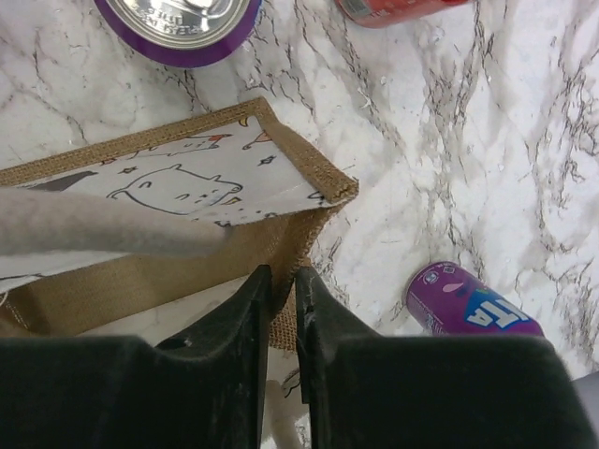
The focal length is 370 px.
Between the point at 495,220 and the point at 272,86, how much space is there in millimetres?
244

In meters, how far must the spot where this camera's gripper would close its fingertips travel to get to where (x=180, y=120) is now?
0.154

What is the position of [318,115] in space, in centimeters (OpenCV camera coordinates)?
(1.3, -8.1, 27.1)

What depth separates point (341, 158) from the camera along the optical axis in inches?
11.33

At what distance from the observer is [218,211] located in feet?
0.439

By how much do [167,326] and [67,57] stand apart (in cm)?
18.9

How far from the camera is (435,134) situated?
0.301m

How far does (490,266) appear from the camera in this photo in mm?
370

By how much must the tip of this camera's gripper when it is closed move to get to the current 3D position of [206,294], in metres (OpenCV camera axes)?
(-0.068, 0.036, 0.142)

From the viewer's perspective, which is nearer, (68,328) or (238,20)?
(238,20)

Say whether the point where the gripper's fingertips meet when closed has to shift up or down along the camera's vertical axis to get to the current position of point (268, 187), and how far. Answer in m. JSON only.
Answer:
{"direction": "up", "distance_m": 0.033}

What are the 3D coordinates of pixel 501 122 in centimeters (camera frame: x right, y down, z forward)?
(17.1, -8.9, 31.2)

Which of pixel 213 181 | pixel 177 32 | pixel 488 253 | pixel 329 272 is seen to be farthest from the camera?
pixel 488 253

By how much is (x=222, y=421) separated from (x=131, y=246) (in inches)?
2.10

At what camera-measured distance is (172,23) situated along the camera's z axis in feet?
0.432

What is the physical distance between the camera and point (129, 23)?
128 millimetres

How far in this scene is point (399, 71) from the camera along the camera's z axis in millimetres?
275

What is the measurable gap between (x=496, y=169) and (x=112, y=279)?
0.333m

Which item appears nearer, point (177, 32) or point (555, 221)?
point (177, 32)

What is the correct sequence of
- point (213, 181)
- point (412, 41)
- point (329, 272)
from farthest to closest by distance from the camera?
1. point (329, 272)
2. point (412, 41)
3. point (213, 181)

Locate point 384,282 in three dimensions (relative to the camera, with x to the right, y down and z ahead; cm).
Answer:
(7.7, 5.3, 34.3)

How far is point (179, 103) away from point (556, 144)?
0.330 m

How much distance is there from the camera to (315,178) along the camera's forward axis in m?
0.142

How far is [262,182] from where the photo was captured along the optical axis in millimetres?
150

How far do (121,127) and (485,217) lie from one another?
31.5cm

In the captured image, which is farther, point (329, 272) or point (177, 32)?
point (329, 272)

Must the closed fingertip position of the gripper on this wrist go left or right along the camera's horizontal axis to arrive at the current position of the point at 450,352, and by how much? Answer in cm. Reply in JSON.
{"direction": "right", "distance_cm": 2.1}
